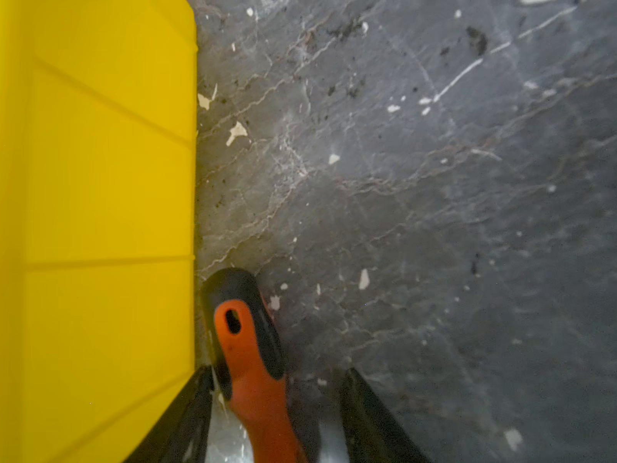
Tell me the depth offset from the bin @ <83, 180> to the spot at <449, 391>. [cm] 2.9 centimeters.
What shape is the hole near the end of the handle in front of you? A small oval.
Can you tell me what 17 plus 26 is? 43.
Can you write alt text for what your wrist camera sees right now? A tool handle lies on a dark, veined stone-like surface beside a bright yellow plastic object, with the gripper fingers around it.
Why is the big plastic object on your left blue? It isn't blue; it's yellow.
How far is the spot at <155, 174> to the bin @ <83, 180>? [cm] 2.9 centimeters.
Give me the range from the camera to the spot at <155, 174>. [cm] 9.2 centimeters.
